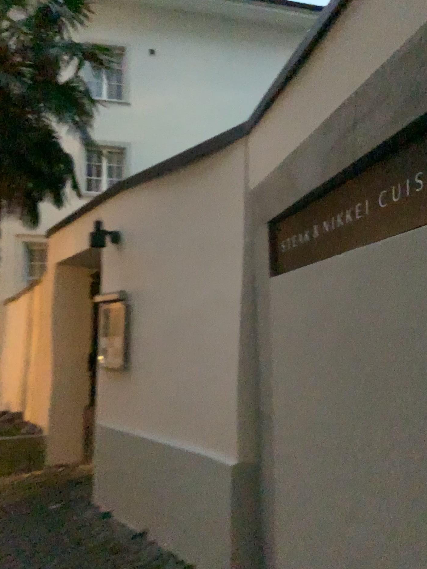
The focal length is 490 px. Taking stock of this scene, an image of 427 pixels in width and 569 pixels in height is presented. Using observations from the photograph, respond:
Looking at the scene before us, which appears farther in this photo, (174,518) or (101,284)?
(101,284)

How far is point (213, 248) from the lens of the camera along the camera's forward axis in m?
2.97

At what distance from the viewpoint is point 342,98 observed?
169cm

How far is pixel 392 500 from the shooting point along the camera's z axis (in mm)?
1390

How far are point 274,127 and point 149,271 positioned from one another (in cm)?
149

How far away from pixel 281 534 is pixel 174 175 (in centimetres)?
227

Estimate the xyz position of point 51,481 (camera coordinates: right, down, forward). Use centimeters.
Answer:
(-146, 179, 444)

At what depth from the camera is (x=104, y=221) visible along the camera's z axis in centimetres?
413

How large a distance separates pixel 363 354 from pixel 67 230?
155 inches

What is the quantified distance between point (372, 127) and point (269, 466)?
5.38 ft

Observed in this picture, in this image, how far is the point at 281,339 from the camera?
7.40 feet

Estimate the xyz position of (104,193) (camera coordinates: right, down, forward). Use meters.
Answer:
(-0.92, -0.76, 4.08)

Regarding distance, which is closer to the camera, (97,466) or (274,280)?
(274,280)

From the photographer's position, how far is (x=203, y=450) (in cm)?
279

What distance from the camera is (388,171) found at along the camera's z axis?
1526 millimetres

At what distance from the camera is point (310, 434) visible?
1932 millimetres

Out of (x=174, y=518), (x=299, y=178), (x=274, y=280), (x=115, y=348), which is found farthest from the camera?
(x=115, y=348)

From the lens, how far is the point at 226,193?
2.91 m

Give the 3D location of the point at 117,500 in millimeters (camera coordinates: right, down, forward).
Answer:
(-682, 1538, 3490)

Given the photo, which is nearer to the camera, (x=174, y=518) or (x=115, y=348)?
(x=174, y=518)

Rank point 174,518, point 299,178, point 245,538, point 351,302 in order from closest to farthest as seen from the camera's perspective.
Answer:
point 351,302
point 299,178
point 245,538
point 174,518

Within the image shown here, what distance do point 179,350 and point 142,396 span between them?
0.52m

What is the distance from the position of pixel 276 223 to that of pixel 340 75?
823mm
